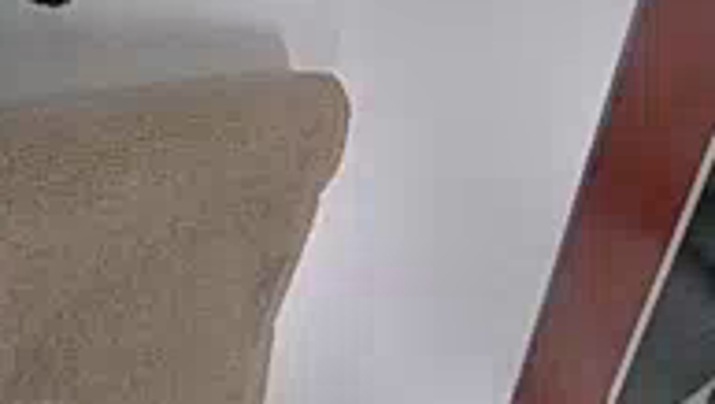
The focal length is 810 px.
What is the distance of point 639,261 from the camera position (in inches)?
121.54

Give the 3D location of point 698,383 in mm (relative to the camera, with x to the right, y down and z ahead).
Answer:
(1913, 1019, 4413)

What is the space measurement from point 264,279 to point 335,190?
0.055 meters

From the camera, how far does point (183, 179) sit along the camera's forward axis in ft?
1.076

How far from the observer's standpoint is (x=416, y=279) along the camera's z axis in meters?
0.482

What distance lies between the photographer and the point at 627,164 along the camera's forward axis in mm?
2632

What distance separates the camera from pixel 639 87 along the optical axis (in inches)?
95.40

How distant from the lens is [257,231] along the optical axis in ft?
1.204

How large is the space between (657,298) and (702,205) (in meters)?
0.442

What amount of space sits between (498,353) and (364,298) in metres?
0.187

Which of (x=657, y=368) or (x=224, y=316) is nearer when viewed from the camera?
(x=224, y=316)

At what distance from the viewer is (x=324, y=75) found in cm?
35.4

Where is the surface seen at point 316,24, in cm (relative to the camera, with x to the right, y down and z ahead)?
(-1.7, -7.5, 34.0)

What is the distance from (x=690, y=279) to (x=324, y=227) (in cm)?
347.3

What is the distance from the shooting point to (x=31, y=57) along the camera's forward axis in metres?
0.266

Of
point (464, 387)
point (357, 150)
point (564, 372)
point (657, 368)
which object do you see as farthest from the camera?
point (657, 368)

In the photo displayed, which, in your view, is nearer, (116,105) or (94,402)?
(116,105)

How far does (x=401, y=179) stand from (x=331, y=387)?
137mm

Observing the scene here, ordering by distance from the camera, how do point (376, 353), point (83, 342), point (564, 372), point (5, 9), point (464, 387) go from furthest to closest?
point (564, 372) > point (464, 387) > point (376, 353) > point (83, 342) > point (5, 9)

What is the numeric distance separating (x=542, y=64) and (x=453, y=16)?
0.094m

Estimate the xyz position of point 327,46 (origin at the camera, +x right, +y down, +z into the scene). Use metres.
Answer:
(-0.013, -0.068, 0.350)

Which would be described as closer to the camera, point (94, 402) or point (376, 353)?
point (94, 402)

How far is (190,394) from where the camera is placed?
38.5cm
